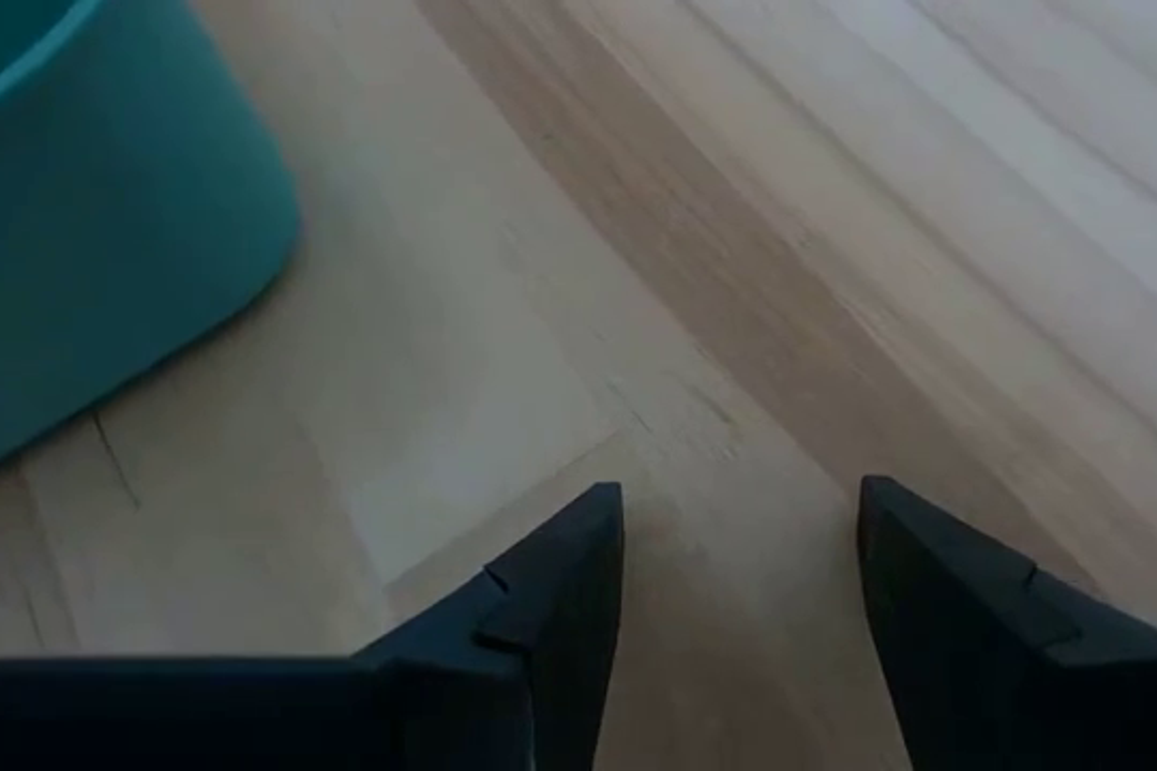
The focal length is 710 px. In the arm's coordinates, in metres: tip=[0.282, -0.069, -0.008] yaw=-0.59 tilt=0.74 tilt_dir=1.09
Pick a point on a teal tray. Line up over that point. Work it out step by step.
Teal tray: at (99, 215)
Where the gripper would land: (729, 516)
Error right in the image ≈ -0.086 m
Error up in the image ≈ 0.035 m
Image right, in the arm's axes = (cos(yaw), sin(yaw)) = (cos(-0.59), sin(-0.59)) = (0.831, -0.556)
Image up, in the arm's axes = (-sin(yaw), cos(yaw)) = (0.556, 0.831)
Move = error right × image right + error up × image up = -0.086 × (0.831, -0.556) + 0.035 × (0.556, 0.831) = (-0.052, 0.077) m
New position = tip + move = (0.282, -0.069) + (-0.052, 0.077) = (0.230, 0.008) m
Distance to move = √((-0.052)² + 0.077²) = 0.093 m
Lined up before moving (within 0.02 m)? 0.093 ≥ 0.02, so no
